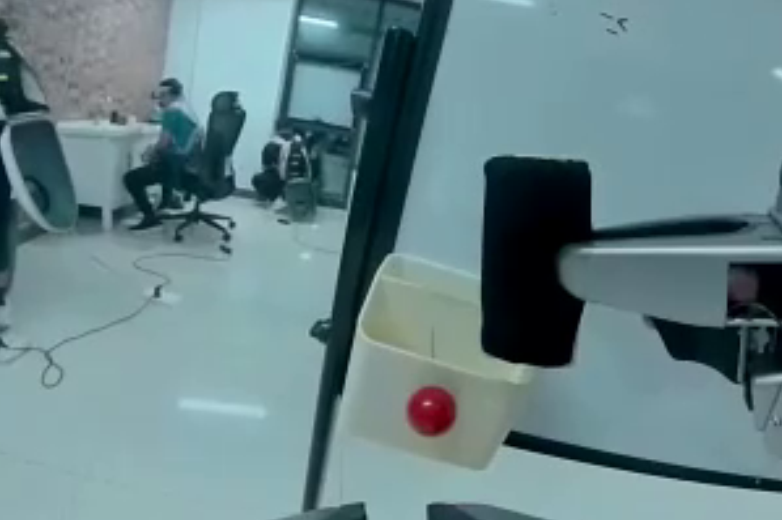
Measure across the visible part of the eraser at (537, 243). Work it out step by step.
Actual span ≈ 10.1 cm
Edge pixels: (532, 364), (542, 157)
Span in the image = √((542 − 532)² + (364 − 157)²) = 207 px
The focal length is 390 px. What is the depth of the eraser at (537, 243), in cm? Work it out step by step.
Distance from the camera = focal length × actual span ÷ span in the image = 390 × 10.1 ÷ 207 = 19.0 cm
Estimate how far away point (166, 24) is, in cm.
328.0
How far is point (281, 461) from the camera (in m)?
1.275
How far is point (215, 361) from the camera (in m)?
1.662
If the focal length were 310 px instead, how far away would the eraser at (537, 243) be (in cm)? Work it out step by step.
Distance from the camera = focal length × actual span ÷ span in the image = 310 × 10.1 ÷ 207 = 15.1 cm
